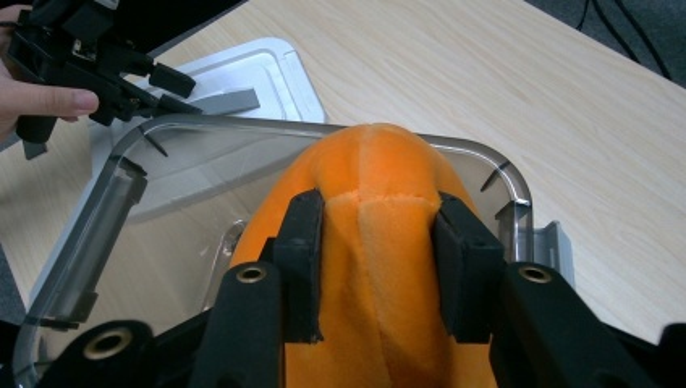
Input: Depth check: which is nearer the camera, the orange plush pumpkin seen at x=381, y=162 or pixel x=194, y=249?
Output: Going with the orange plush pumpkin seen at x=381, y=162.
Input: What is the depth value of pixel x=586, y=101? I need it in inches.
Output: 13.5 inches or so.
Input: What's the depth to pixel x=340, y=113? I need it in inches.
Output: The camera is 14.3 inches from pixel x=340, y=113.
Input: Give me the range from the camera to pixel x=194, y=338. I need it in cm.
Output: I'd say 6.8 centimetres.
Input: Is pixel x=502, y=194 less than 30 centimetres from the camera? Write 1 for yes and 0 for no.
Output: 1
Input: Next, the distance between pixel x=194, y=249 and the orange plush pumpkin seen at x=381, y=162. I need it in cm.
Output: Somewhere around 26.6 centimetres.
